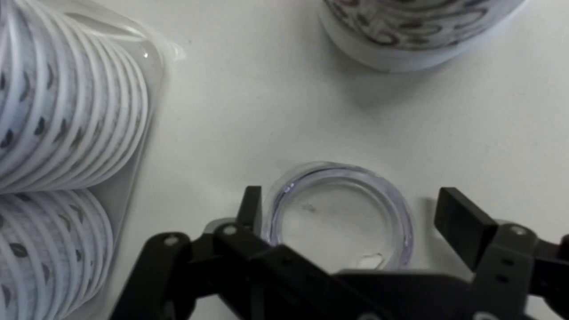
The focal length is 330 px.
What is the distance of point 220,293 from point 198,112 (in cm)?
10.4

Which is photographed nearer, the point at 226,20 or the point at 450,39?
the point at 450,39

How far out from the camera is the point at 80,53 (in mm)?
136

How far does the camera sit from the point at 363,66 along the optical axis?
16.6 centimetres

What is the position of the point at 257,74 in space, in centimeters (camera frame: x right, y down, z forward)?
(-1.6, -4.7, 17.6)

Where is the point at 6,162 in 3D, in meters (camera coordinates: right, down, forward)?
(-0.101, 0.000, 0.118)

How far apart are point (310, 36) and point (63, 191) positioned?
16.1 cm

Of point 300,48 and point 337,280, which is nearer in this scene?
point 337,280

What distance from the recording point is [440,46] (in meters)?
0.118

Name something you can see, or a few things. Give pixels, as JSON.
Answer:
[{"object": "clear lid", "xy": [333, 222]}]

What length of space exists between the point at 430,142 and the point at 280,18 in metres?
0.100

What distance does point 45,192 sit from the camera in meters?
0.175

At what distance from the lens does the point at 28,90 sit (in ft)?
0.367

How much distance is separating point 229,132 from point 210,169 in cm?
2.4

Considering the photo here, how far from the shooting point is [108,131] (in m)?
0.154

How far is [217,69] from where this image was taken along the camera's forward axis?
179 millimetres

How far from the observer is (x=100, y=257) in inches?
7.42

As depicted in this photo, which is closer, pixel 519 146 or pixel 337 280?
pixel 337 280
